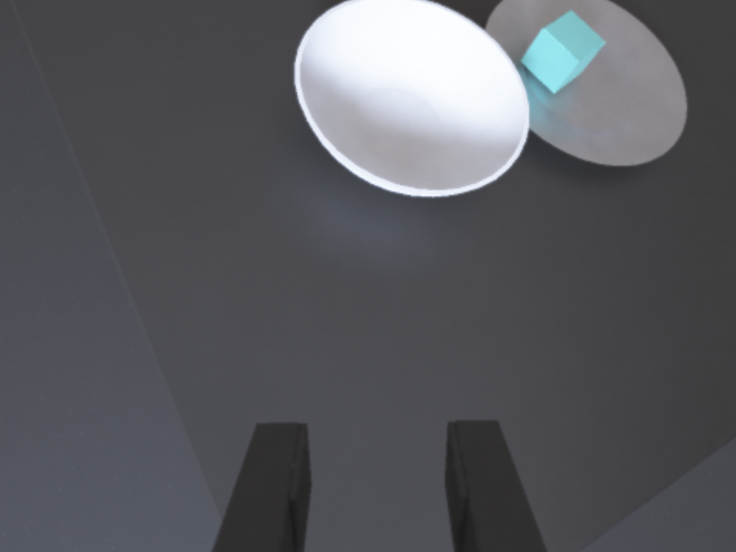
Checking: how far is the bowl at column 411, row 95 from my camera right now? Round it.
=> 42 cm
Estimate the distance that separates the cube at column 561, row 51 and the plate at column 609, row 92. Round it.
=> 7 cm
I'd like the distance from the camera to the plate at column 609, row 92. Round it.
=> 47 cm
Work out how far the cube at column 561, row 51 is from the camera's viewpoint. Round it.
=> 42 cm
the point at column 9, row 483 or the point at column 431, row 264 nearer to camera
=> the point at column 431, row 264
